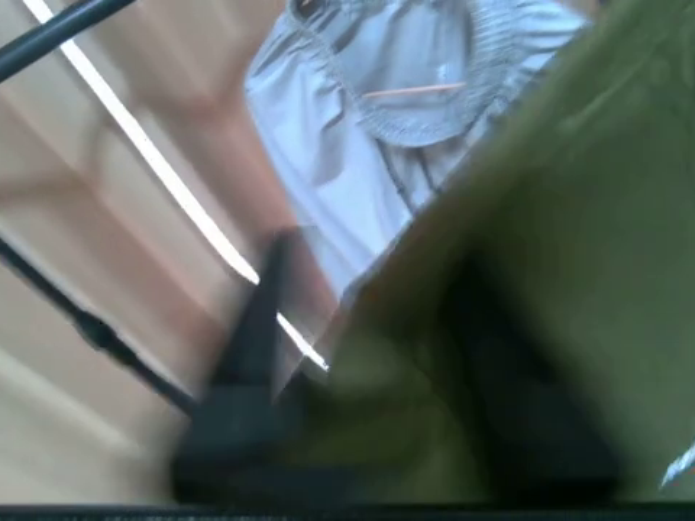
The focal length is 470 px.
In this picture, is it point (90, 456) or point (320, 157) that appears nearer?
point (320, 157)

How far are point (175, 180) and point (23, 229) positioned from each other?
223mm

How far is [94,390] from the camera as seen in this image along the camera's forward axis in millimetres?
879

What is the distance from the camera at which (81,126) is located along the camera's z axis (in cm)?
61.1

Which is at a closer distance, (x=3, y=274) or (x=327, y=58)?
(x=327, y=58)

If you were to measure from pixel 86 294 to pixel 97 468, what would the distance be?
1.819 ft

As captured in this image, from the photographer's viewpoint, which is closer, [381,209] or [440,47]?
[440,47]

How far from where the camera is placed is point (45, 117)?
0.616 meters

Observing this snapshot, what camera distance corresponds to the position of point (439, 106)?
512mm

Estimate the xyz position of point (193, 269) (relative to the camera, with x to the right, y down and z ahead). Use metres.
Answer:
(-0.269, 0.016, 0.819)

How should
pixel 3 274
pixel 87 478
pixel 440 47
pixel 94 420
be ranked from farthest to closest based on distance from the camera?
pixel 87 478 > pixel 94 420 > pixel 3 274 > pixel 440 47

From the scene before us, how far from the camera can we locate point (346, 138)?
596 millimetres

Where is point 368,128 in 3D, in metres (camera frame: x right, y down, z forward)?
(0.023, -0.154, 0.559)

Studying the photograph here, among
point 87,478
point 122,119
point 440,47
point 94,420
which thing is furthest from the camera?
point 87,478

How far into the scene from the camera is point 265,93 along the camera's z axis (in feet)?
1.931

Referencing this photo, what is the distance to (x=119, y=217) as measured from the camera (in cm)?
75.8

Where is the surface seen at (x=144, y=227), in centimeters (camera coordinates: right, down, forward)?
(-33.1, -5.3, 76.1)

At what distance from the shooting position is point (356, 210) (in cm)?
67.1

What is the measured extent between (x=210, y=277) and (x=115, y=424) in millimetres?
388

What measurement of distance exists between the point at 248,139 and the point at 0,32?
13.04 inches

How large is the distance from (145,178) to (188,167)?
0.065 meters

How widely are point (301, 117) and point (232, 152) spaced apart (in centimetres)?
20.1

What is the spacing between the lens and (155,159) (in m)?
0.653
